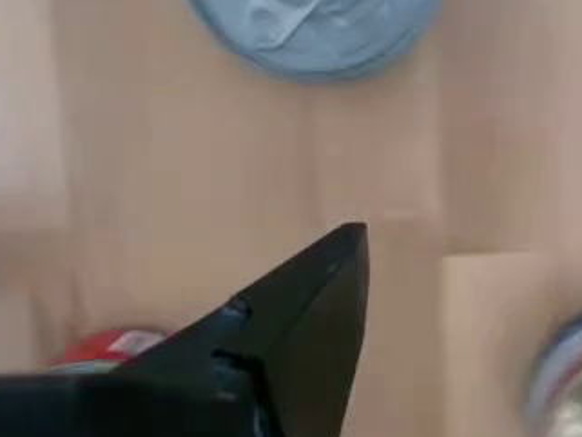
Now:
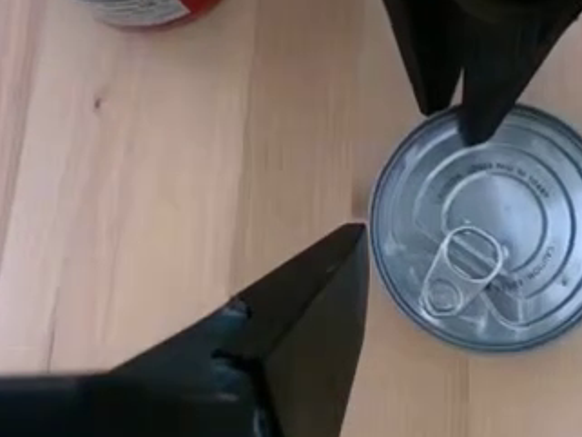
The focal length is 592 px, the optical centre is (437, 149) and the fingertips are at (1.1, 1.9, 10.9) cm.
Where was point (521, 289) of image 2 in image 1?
[346, 15]
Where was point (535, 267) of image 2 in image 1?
out of view
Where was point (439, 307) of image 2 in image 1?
[262, 38]
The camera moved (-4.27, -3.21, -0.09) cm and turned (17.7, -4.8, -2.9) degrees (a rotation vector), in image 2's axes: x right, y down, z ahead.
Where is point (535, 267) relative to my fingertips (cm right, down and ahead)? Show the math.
In image 1: out of view, so can't triangulate
Depth ≈ 19.5 cm
Right of the camera = (x - centre x) · depth / focal length = (535 - 437) · 19.5 / 592 = 3.2 cm
Down from the camera = (y - centre y) · depth / focal length = (267 - 149) · 19.5 / 592 = 3.9 cm
From the fingertips = (right, down, depth) - fingertips = (3.2, 3.9, 19.5) - (1.1, 1.9, 10.9) = (2.1, 2.0, 8.6) cm
Between the fingers? no
